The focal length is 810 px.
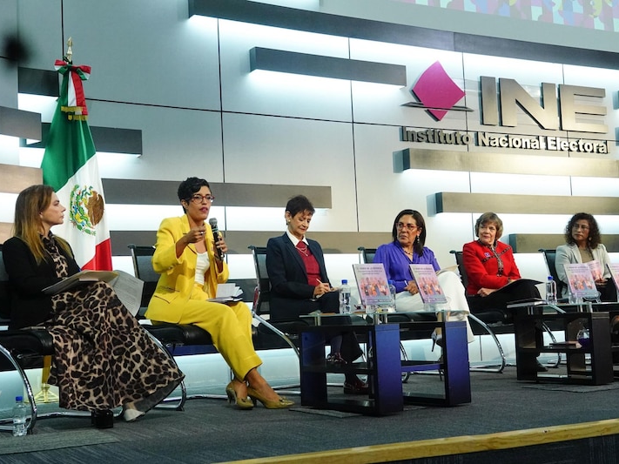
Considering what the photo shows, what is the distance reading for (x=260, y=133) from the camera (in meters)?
6.09

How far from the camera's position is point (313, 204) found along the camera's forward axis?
6144mm

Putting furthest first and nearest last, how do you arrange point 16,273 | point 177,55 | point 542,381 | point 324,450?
point 177,55 > point 542,381 > point 16,273 > point 324,450

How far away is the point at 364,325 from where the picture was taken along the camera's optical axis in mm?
3657

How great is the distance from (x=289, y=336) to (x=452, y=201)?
104 inches

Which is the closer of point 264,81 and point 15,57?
point 15,57

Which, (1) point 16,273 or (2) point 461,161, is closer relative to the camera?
(1) point 16,273

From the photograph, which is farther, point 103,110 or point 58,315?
point 103,110

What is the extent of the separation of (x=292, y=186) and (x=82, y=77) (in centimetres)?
177

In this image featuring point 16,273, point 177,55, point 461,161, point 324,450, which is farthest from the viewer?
point 461,161

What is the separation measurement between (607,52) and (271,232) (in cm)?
395

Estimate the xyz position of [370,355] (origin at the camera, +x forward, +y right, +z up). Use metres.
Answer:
(3.64, 0.28, -0.56)

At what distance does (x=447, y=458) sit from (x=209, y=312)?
1.90m

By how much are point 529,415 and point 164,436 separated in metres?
1.47

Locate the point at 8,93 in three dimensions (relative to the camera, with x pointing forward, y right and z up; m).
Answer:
(5.08, -1.89, 0.87)

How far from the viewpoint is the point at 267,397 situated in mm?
3945

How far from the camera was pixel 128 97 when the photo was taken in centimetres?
561

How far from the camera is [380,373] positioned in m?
3.58

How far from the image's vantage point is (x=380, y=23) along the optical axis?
21.9ft

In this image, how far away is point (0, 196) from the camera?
4963 millimetres

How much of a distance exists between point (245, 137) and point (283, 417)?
2882 millimetres

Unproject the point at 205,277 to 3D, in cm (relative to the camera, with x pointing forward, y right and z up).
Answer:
(446, -58, -25)

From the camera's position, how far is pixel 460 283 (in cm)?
479
